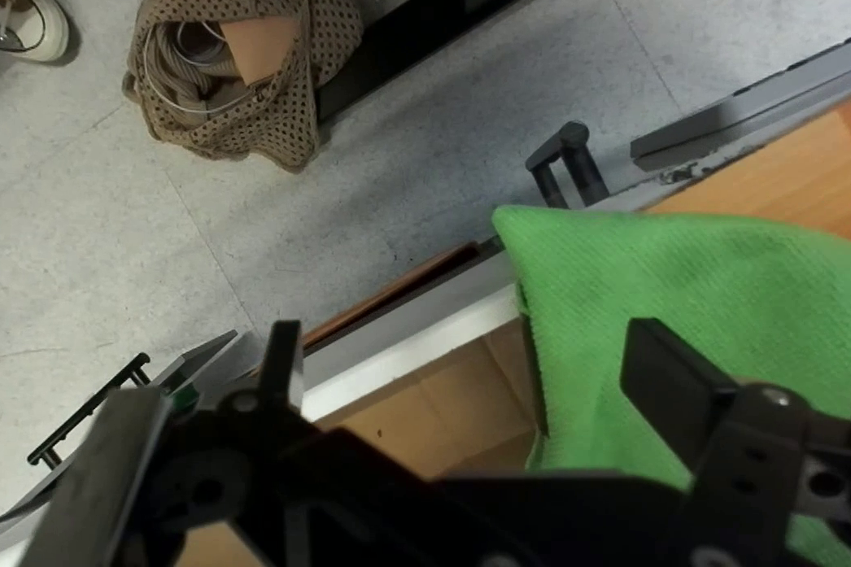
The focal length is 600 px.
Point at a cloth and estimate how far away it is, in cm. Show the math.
Position in the image: (268, 124)
Endpoints: (130, 48), (329, 78)
Size in the image = √((329 - 130)² + (78 - 48)²) = 201 px
Physical size ≈ 26.2 cm
Depth = focal length × physical size / size in the image = 600 × 26.2 / 201 = 78.2 cm
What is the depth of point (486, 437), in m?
0.313
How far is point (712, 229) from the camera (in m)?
0.181
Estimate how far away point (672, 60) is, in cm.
72.7
